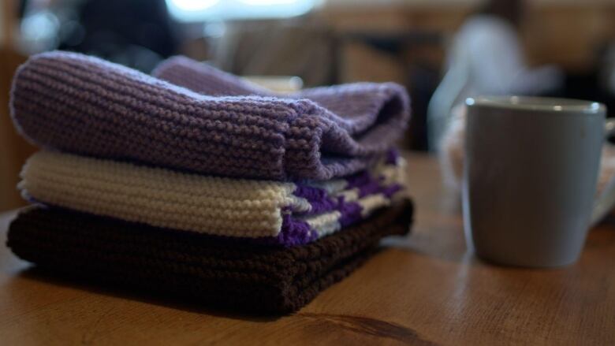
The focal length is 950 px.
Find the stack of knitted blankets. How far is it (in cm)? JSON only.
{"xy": [203, 178], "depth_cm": 48.8}
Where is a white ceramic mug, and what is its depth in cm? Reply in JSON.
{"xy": [531, 178], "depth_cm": 54.9}
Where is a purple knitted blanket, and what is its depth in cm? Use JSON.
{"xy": [203, 120], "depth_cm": 47.5}
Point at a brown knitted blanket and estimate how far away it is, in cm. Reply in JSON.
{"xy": [200, 257], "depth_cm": 48.6}
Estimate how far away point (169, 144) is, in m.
0.483
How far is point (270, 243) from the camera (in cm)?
48.0
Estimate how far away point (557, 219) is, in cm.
55.3
